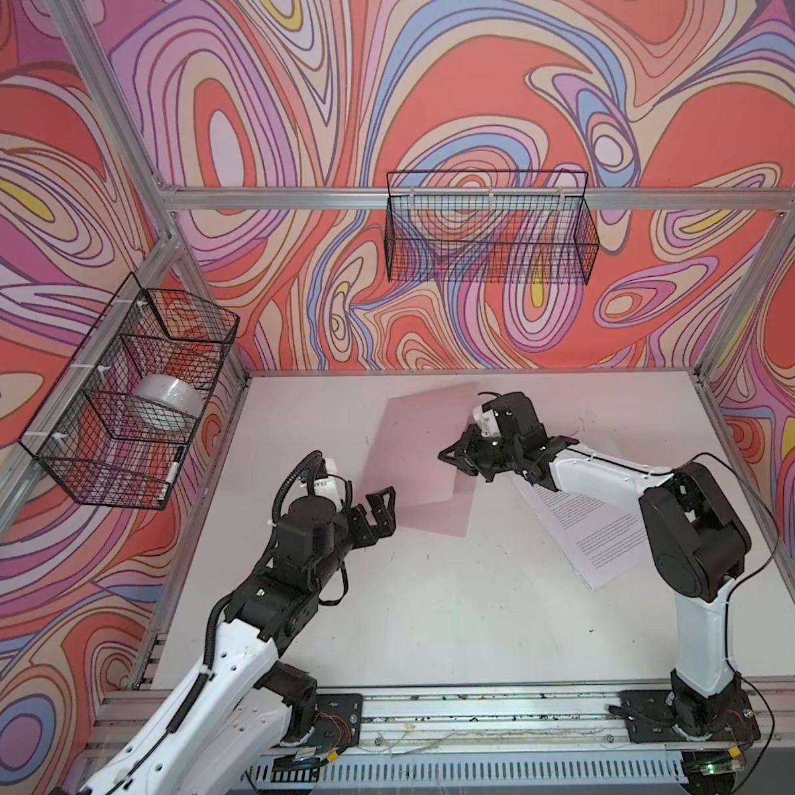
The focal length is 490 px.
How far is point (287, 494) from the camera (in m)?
0.55
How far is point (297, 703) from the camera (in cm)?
64.5
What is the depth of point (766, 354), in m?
1.05
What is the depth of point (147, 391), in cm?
75.7
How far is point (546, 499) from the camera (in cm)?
99.8
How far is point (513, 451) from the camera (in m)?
0.77
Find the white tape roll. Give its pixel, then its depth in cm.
(158, 399), 72.0 cm
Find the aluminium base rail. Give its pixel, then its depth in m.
(560, 735), 0.735 m
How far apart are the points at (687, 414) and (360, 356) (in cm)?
81.6
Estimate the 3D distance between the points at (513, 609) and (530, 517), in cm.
18.5
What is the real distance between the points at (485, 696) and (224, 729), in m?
0.39
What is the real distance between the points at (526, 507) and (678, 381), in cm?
57.8
